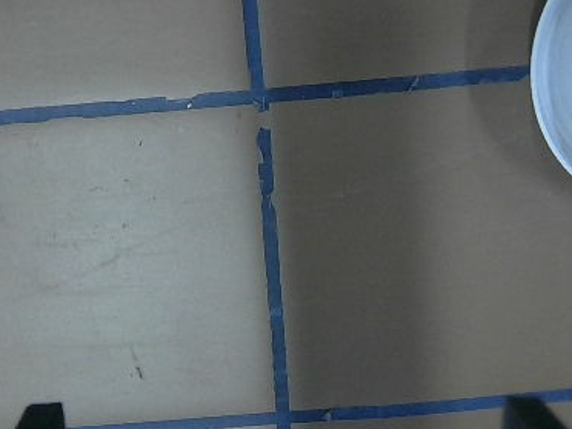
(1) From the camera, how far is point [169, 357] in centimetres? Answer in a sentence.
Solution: The distance between the lens and point [169, 357] is 52 centimetres.
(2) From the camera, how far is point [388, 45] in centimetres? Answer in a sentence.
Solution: The distance between the lens and point [388, 45] is 48 centimetres.
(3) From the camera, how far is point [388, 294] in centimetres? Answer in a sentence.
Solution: The distance between the lens and point [388, 294] is 53 centimetres.
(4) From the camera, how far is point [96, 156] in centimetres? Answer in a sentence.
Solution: The distance between the lens and point [96, 156] is 48 centimetres.
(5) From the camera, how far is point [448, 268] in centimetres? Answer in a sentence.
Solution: The distance between the lens and point [448, 268] is 52 centimetres.
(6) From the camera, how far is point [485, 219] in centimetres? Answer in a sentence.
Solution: The distance between the lens and point [485, 219] is 52 centimetres.
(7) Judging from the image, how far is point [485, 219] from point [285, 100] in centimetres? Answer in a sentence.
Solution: The vector from point [485, 219] to point [285, 100] has a length of 16 centimetres.
